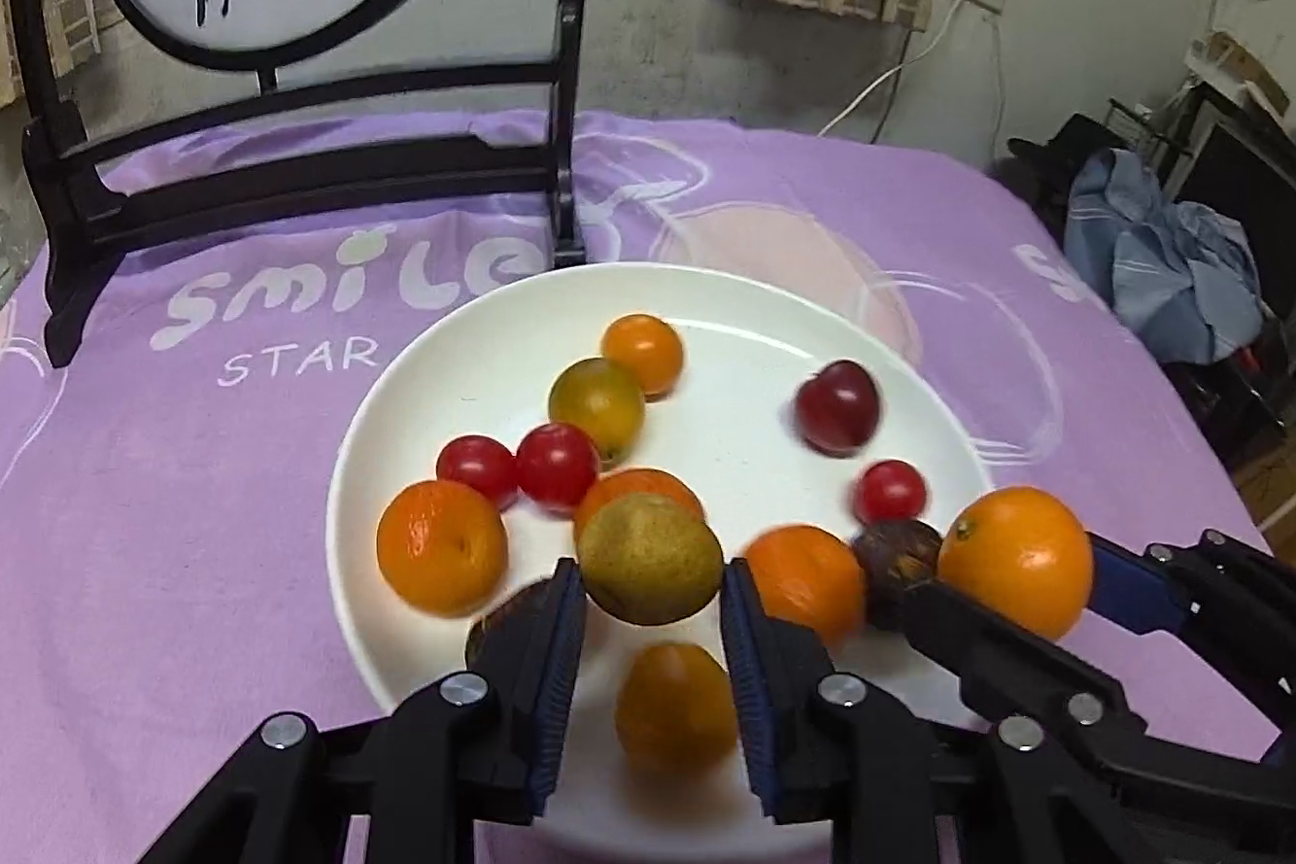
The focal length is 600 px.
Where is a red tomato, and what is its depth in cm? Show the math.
Location: (472, 460)
Endpoints: (444, 446), (517, 486)
Size in pixels = sqrt((517 - 444)**2 + (486 - 446)**2) = 83 px
Physical size ~ 2.9 cm
Depth = focal length * physical size / size in pixels = 600 * 2.9 / 83 = 21.0 cm
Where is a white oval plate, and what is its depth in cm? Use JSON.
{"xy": [483, 367], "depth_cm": 24.8}
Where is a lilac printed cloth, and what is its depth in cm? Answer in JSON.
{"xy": [213, 407], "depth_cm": 22.7}
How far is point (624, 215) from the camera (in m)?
0.36
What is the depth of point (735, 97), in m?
0.92
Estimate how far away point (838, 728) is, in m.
0.07
